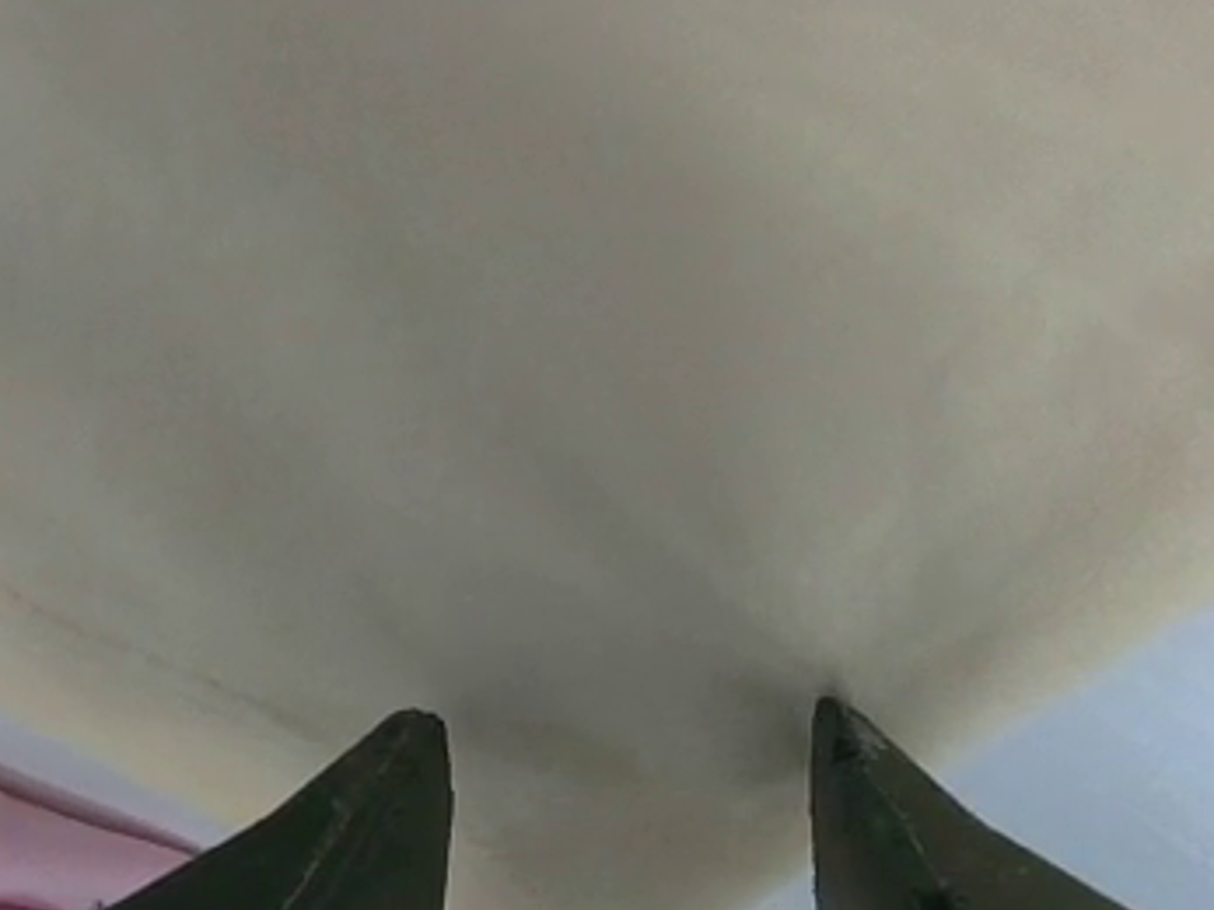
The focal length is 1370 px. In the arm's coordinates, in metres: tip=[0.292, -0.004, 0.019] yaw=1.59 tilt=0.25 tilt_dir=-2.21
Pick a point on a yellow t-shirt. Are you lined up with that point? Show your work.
Yellow t-shirt: at (600, 183)
Where the gripper would land: (633, 715)
Gap right in the image ≈ -0.003 m
Gap up in the image ≈ 0.062 m
Image right, in the arm's axes = (cos(yaw), sin(yaw)) = (cos(1.59), sin(1.59)) = (-0.019, 1.000)
Image up, in the arm's axes = (-sin(yaw), cos(yaw)) = (-1.000, -0.019)
Move = gap right · image right + gap up · image up = -0.003 · (-0.019, 1.000) + 0.062 · (-1.000, -0.019) = (-0.062, -0.004) m
New position = tip + move = (0.292, -0.004) + (-0.062, -0.004) = (0.230, -0.008) m
Distance to move = √((-0.062)² + (-0.004)²) = 0.062 m
Lined up (within 0.02 m)? 0.062 ≥ 0.02, so no
